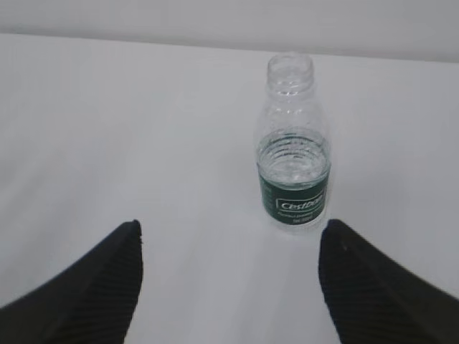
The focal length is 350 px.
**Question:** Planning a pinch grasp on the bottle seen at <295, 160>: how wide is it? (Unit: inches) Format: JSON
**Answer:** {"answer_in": 2.2}

